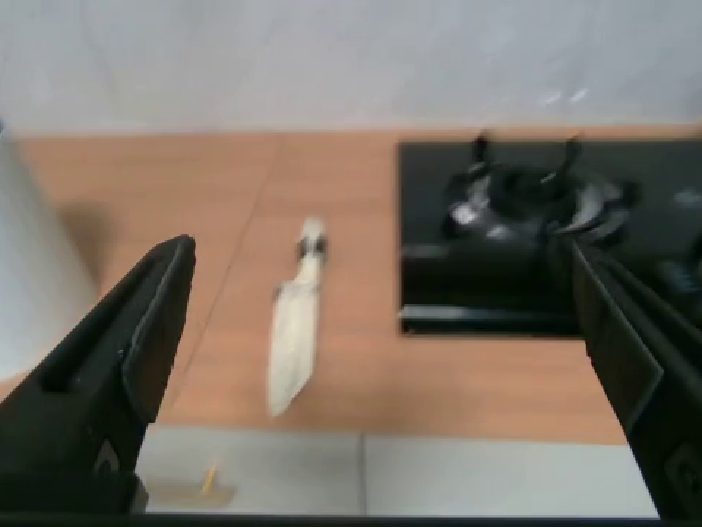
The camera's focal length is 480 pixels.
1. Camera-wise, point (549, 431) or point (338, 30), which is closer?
Point (549, 431)
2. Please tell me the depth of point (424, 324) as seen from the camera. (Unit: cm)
About 47.9 cm
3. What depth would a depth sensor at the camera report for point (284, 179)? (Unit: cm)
About 70.3 cm
